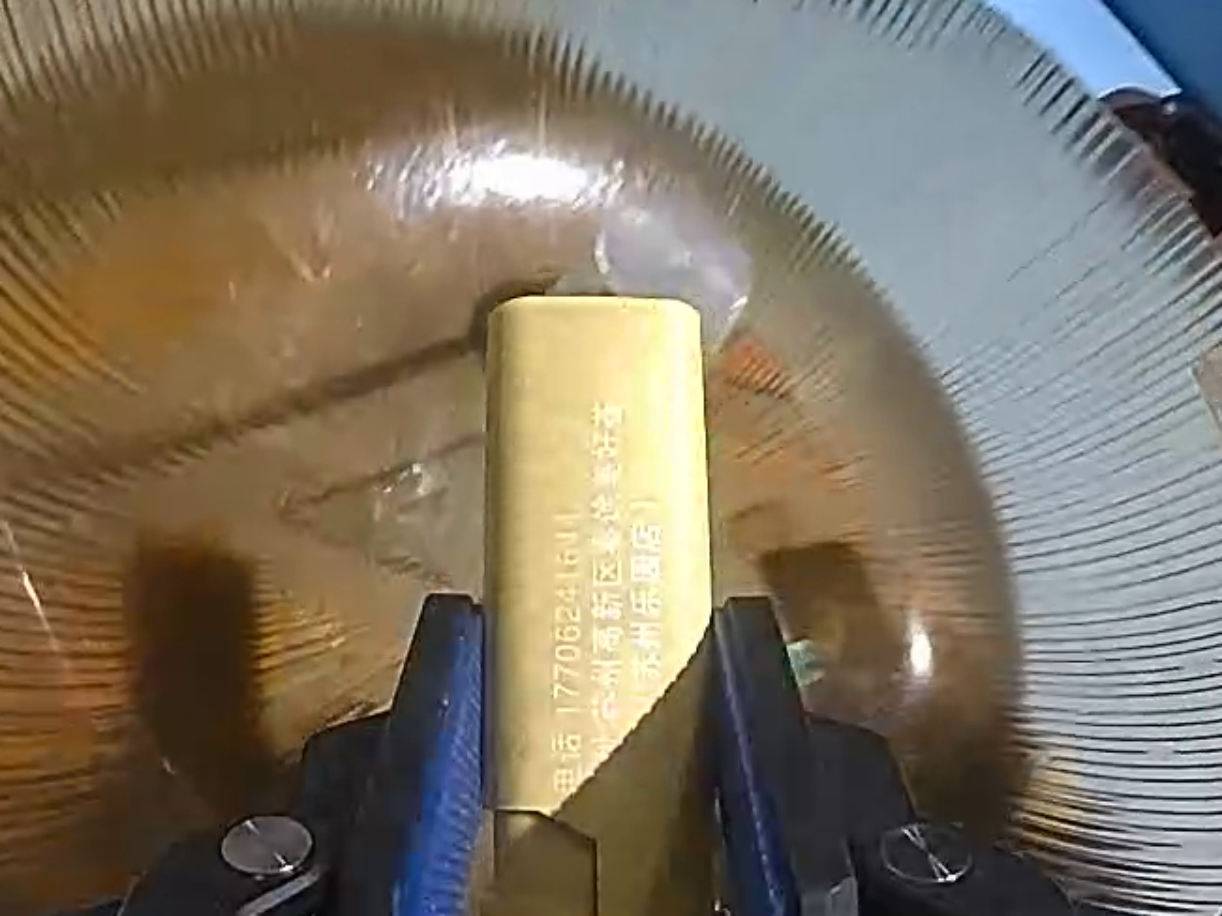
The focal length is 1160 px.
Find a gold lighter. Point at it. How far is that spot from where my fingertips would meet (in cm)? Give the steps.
Where the fingertips would meet: at (586, 634), depth ≈ 13.1 cm
Gold lighter: at (597, 905), depth ≈ 10.1 cm
Forward = object depth - fingertip depth = 10.1 - 13.1 = -3.0 cm
Right of the fingertips ≈ 0.1 cm
Down from the fingertips ≈ 2.0 cm
Distance = √(forward² + right² + down²) = √((-3.0)² + 0.1² + 2.0²) = 3.6 cm
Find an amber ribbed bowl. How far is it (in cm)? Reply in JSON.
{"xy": [181, 228], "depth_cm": 21.0}
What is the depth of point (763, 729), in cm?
9.7
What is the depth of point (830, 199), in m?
0.287
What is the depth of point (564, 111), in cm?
27.0
